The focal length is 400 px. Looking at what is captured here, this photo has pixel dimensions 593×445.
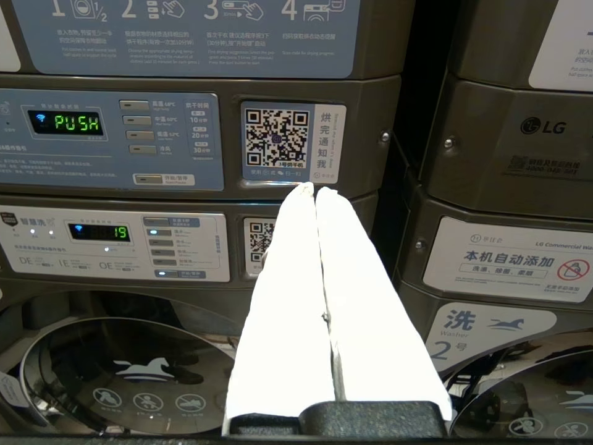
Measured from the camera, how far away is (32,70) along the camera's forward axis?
35.1 centimetres

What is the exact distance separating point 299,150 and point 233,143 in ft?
0.216

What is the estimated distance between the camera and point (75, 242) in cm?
46.8

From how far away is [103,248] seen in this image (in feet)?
1.550

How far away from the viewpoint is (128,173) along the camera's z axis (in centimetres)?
41.2

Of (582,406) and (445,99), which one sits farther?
(582,406)

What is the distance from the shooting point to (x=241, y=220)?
1.492 feet

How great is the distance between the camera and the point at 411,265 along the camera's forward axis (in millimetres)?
519

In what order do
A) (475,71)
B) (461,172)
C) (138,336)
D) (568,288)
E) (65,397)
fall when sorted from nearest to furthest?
(475,71) < (461,172) < (568,288) < (138,336) < (65,397)

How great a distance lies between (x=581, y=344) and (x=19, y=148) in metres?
0.736

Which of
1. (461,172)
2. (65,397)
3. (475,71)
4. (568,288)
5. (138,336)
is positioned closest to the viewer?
(475,71)

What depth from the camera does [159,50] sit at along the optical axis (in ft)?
1.126

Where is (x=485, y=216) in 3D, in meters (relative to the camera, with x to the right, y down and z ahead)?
(0.204, -0.007, 0.447)

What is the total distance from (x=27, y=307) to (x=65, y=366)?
14.8 cm

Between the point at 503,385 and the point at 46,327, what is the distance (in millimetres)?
707

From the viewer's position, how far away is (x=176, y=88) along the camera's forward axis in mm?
362

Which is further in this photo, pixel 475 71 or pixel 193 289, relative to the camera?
pixel 193 289

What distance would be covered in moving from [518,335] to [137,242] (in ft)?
1.659

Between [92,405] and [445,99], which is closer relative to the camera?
[445,99]

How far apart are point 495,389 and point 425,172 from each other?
40.1 cm

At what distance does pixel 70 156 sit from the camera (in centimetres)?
39.9

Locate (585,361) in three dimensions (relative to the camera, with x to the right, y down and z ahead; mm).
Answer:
(421, 203, 604)

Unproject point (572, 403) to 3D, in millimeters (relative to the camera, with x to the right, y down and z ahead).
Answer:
(444, 293, 667)
